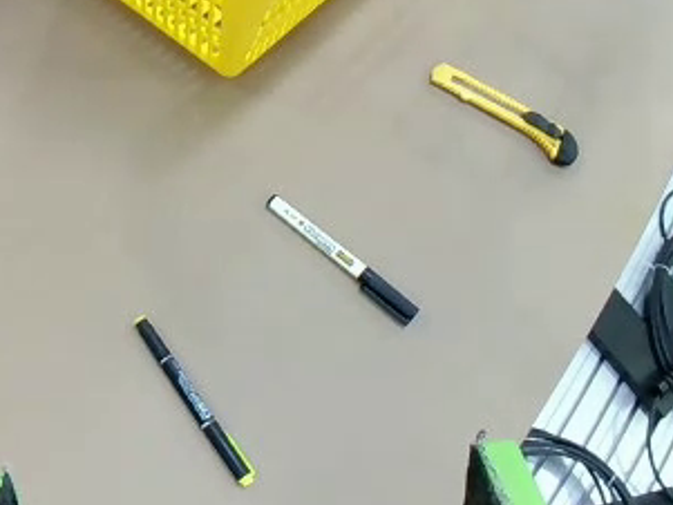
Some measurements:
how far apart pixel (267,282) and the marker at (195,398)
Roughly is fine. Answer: roughly 10 cm
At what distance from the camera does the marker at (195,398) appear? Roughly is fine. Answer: roughly 52 cm
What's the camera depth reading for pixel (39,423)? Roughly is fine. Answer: roughly 49 cm
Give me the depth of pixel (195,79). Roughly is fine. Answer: roughly 63 cm
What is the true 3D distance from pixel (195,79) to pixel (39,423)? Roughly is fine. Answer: roughly 30 cm
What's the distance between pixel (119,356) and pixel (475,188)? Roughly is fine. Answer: roughly 32 cm
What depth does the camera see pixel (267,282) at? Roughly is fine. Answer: roughly 58 cm
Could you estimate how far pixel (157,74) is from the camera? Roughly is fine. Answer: roughly 63 cm
